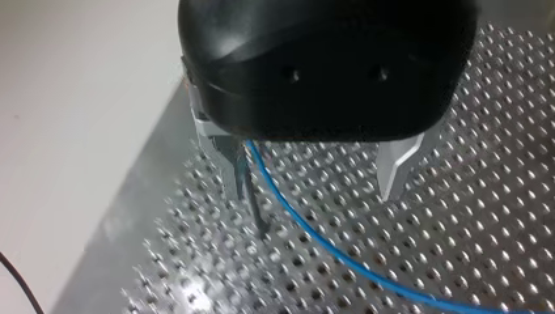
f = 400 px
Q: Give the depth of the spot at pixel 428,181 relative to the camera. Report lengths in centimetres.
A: 35.1 cm
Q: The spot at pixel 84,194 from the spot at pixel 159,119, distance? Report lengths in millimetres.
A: 100 mm
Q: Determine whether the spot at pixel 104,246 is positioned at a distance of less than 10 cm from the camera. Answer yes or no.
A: no
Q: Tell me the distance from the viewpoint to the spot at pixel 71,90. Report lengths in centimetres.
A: 43.0 cm
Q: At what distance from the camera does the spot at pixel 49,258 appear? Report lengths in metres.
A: 0.335 m
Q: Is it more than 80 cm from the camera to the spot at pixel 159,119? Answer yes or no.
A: no
